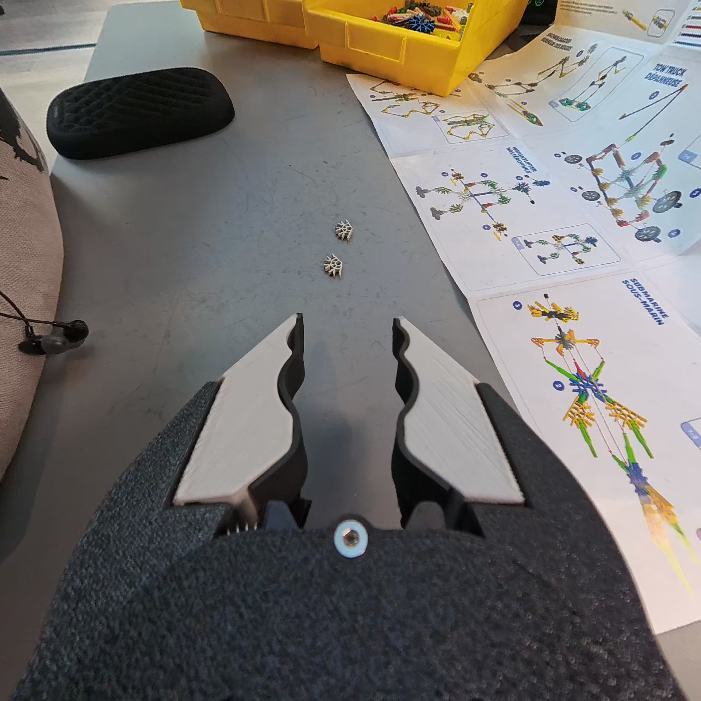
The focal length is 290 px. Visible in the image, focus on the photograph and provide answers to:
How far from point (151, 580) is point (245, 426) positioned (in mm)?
35

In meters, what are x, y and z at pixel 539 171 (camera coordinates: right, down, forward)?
(0.185, -0.175, 0.289)

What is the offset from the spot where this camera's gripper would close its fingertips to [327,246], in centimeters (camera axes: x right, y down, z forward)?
(-1.9, -7.2, 9.0)

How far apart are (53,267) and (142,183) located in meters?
0.125

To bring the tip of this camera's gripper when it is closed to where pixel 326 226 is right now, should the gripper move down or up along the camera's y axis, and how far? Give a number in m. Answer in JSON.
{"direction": "up", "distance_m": 0.093}

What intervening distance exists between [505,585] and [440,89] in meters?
0.466

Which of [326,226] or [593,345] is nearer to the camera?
[593,345]

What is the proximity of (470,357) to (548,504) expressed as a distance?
0.467 ft

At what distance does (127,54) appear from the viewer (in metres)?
0.407

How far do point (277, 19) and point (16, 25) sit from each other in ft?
11.827

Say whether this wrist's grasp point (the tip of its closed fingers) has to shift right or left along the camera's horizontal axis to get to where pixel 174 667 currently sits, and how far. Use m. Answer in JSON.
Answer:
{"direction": "left", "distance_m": 0.023}

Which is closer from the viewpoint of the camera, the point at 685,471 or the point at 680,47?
the point at 685,471

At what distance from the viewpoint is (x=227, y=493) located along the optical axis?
0.063 meters

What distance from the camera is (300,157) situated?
11.78 inches

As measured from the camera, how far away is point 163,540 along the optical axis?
55 mm

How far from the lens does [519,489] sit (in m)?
0.064

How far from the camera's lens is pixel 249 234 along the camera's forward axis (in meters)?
0.248

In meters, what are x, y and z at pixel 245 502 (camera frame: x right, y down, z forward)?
(-0.022, 0.033, 0.063)

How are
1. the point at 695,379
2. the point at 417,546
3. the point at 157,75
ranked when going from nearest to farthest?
the point at 417,546 < the point at 695,379 < the point at 157,75

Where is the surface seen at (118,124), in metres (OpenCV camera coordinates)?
(-0.229, -0.223, 0.290)

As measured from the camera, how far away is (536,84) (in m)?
0.364

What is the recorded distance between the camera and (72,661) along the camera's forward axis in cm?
4.2

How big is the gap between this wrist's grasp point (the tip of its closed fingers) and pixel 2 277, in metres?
0.205

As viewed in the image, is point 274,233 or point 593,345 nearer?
point 593,345

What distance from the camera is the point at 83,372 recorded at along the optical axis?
189 millimetres

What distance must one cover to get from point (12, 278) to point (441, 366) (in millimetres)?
248

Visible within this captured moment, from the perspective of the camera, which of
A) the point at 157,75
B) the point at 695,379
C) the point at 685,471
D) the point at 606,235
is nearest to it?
the point at 685,471
